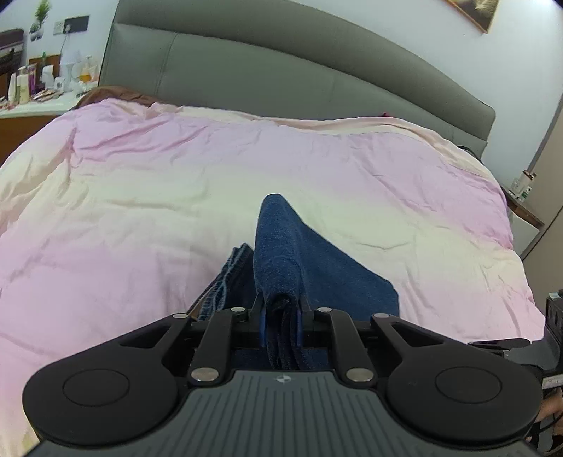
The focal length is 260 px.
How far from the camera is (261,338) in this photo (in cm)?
9.3

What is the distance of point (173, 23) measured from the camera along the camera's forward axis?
2.316ft

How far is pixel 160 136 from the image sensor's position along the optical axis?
53.0 centimetres

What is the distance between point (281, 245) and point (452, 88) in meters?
1.345

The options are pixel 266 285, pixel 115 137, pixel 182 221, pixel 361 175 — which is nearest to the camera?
pixel 266 285

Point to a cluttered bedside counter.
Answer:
[38, 91]

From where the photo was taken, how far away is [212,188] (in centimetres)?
45.2

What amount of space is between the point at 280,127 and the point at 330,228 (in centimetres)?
38.8

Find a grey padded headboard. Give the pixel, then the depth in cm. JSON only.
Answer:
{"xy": [282, 70], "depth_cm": 83.1}

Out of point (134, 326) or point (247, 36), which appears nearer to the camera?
point (134, 326)

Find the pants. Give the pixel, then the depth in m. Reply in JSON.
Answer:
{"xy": [282, 268], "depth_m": 0.143}

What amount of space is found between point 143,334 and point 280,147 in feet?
2.007

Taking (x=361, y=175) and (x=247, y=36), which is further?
(x=247, y=36)

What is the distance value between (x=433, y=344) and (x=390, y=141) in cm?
84.8

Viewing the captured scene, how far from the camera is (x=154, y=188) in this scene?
16.07 inches

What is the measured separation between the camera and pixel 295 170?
58.4cm

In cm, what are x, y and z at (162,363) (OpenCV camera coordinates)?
(-3.3, 3.7, 6.1)

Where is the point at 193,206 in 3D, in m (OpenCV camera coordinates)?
(-0.141, -0.036, 0.407)

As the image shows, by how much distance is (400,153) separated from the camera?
767mm

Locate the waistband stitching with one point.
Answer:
(220,285)

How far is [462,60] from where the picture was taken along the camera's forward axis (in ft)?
3.058
